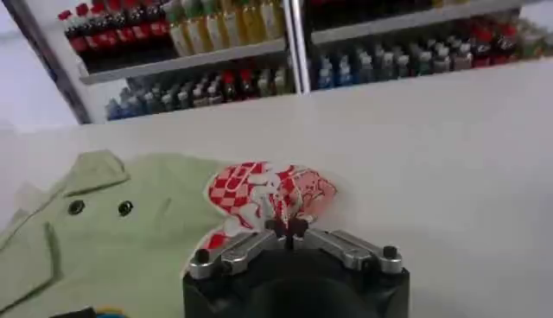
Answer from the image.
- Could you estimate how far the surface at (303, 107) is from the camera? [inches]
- The surface at (303, 107) sits about 16.5 in away.
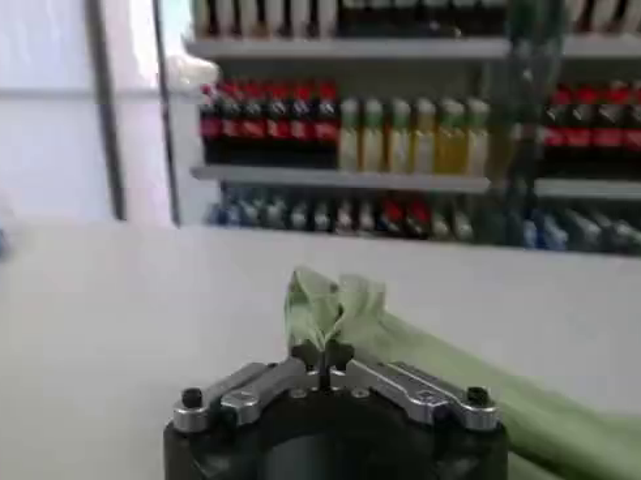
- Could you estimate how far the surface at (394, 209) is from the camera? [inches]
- The surface at (394, 209) sits about 53.3 in away.
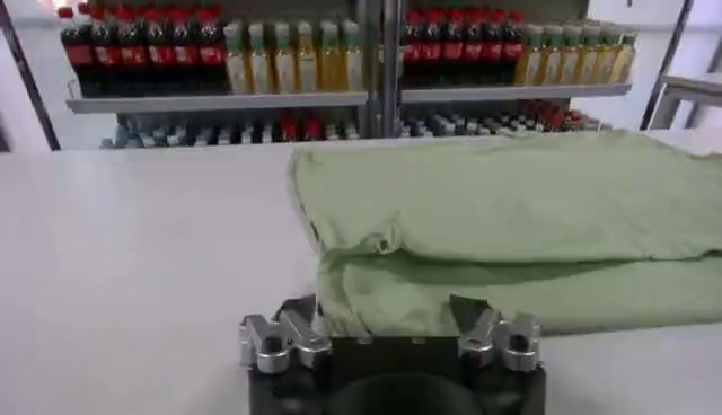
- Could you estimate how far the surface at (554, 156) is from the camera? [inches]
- The surface at (554, 156) sits about 19.9 in away.
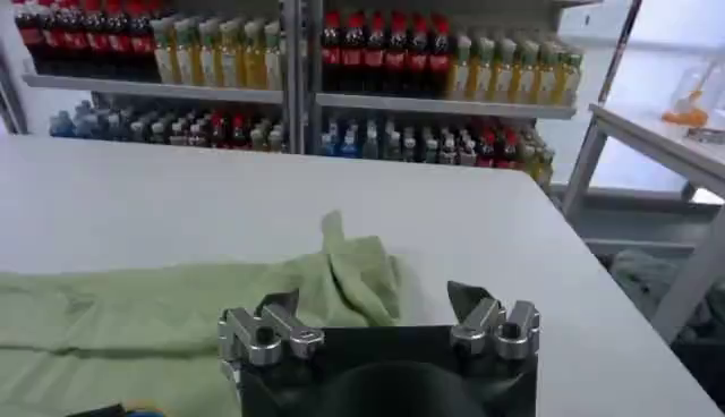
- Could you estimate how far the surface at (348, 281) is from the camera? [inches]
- The surface at (348, 281) sits about 13.0 in away.
